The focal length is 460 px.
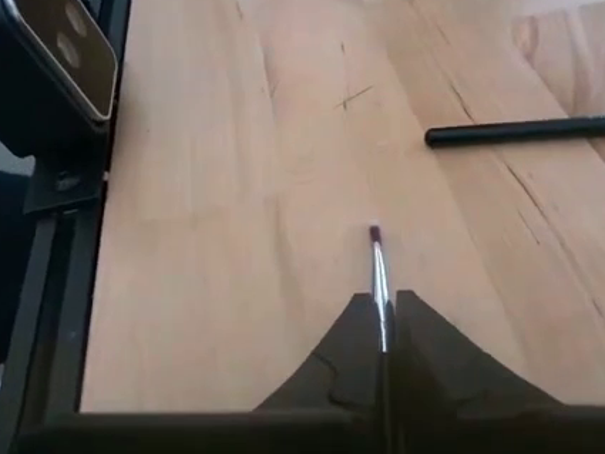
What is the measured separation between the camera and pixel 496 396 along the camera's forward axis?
5.9cm

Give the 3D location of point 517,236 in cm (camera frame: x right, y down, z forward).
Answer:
(6.3, 0.3, 13.0)

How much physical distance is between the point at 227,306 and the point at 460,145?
9.2 centimetres

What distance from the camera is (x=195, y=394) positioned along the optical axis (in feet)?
0.401

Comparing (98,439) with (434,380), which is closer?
(98,439)

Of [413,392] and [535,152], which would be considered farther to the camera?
[535,152]

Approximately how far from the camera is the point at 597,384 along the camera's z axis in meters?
0.104

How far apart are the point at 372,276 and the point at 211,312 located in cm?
4.8

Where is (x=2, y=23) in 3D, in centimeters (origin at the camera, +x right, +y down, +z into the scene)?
(-8.1, -5.5, 13.3)

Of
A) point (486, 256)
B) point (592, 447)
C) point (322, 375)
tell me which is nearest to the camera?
point (592, 447)

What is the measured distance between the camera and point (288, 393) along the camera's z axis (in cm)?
6.2

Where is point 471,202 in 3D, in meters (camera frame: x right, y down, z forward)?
(0.053, -0.007, 0.139)

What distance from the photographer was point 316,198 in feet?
0.498

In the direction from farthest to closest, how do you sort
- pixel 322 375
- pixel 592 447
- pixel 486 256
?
pixel 486 256 > pixel 322 375 > pixel 592 447

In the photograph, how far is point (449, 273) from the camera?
0.128m

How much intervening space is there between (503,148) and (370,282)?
2.56 inches

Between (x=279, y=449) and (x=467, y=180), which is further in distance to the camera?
(x=467, y=180)

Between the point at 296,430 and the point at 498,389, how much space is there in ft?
0.130

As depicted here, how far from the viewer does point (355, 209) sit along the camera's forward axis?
146 mm

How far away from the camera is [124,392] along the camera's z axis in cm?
12.7

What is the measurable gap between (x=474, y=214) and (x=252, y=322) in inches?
2.89

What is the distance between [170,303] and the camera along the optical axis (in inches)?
5.53

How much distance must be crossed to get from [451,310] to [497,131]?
65 mm
